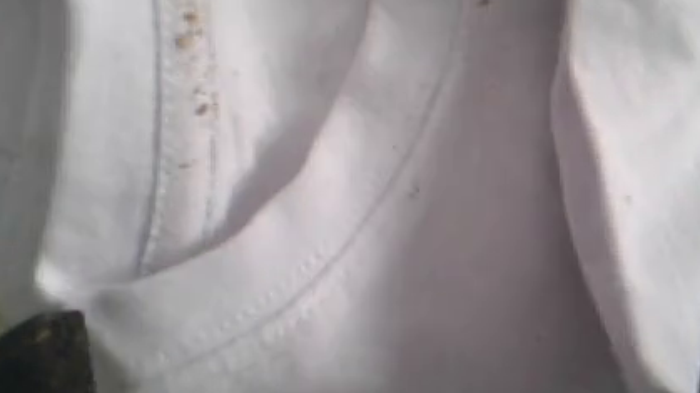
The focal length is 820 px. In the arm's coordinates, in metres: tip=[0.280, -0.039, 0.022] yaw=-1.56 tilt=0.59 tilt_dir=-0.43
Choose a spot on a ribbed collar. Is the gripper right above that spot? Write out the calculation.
Ribbed collar: at (278, 288)
Going straight down, the gripper lands at: (394, 366)
Error right in the picture ≈ -0.019 m
Error up in the picture ≈ 0.011 m
Picture right, in the arm's axes = (cos(yaw), sin(yaw)) = (cos(-1.56), sin(-1.56)) = (0.011, -1.000)
Picture up, in the arm's axes = (-sin(yaw), cos(yaw)) = (1.000, 0.011)
Move = error right × picture right + error up × picture up = -0.019 × (0.011, -1.000) + 0.011 × (1.000, 0.011) = (0.011, 0.019) m
New position = tip + move = (0.280, -0.039) + (0.011, 0.019) = (0.291, -0.020) m
Distance to move = √(0.011² + 0.019²) = 0.022 m
Lined up (within 0.02 m)? 0.022 ≥ 0.02, so no
